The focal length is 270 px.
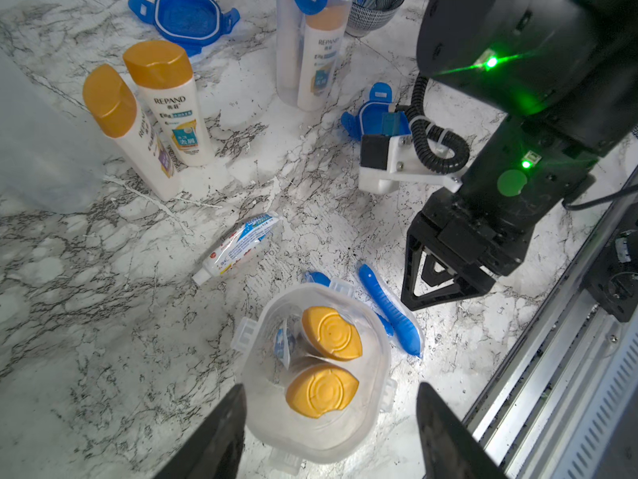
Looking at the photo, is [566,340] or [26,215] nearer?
[26,215]

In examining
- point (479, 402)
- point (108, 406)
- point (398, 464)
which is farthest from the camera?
point (479, 402)

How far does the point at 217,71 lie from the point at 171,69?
160mm

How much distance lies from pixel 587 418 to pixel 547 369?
6.3cm

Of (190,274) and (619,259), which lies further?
(619,259)

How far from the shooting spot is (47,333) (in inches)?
8.90

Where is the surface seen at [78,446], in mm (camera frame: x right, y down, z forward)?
(-186, 150, 209)

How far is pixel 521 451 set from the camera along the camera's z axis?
0.270 metres

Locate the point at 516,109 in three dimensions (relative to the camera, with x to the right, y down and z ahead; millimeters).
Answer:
(99, -61, 133)

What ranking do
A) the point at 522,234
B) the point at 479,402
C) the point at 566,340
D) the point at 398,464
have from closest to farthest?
the point at 522,234 → the point at 398,464 → the point at 479,402 → the point at 566,340

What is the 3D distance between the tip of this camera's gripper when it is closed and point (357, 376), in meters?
0.065

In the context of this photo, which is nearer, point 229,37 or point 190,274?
point 190,274

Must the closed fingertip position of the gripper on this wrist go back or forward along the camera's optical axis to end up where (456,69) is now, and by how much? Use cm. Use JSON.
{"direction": "forward", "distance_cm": 2.0}

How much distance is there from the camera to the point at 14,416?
207 mm

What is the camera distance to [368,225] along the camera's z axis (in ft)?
1.029

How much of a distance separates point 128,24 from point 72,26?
0.181 feet

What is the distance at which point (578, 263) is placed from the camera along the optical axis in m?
0.354

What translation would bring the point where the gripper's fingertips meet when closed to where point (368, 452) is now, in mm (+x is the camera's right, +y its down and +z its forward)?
(43, 134, 151)

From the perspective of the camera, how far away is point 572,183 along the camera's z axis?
142 millimetres

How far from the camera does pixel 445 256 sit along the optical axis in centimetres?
17.3

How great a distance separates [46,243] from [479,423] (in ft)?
1.466

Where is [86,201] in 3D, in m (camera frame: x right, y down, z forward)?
(-0.222, -0.033, 0.262)

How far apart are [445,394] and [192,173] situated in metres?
0.345

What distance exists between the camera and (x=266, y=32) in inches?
14.54

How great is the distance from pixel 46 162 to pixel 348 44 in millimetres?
375

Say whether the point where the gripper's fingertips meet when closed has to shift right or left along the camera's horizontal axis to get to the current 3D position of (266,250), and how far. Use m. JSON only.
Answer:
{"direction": "left", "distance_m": 0.058}

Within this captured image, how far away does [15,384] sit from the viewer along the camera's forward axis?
0.213m
